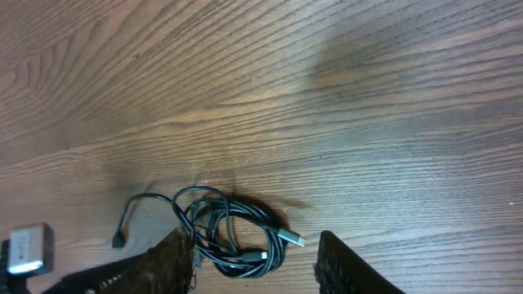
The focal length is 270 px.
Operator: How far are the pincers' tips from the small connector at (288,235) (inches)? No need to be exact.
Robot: The gap from the gripper tips to the small connector at (288,235) is around 8 inches.
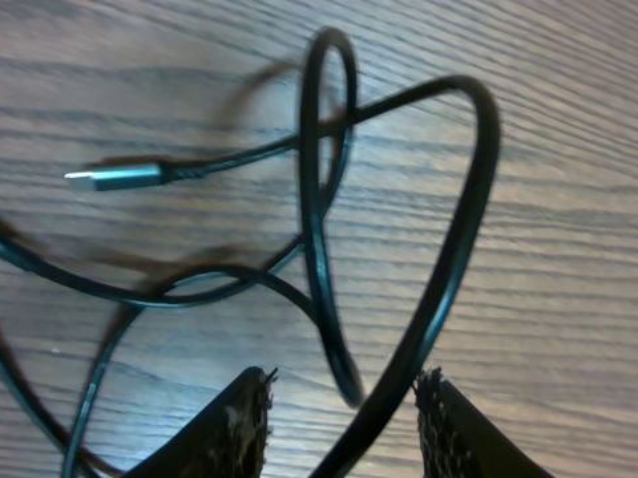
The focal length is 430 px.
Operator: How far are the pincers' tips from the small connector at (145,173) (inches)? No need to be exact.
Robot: The gap from the gripper tips to the small connector at (145,173) is around 4 inches.
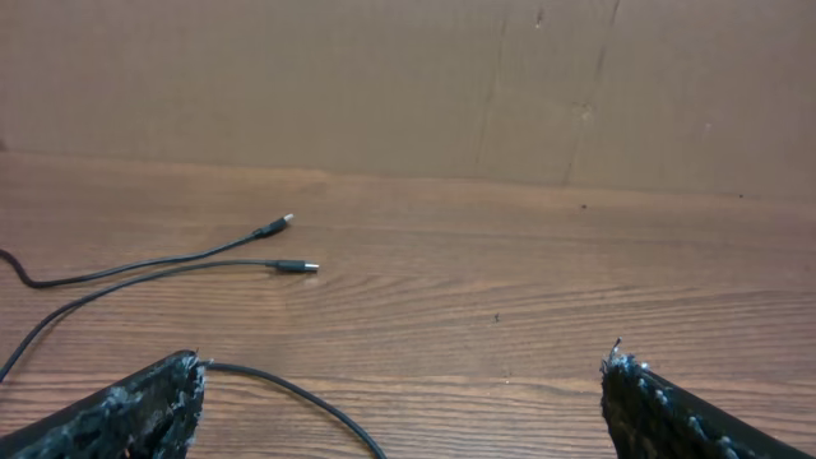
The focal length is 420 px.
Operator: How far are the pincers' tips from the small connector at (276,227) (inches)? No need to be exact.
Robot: The gap from the gripper tips to the small connector at (276,227) is around 15 inches.
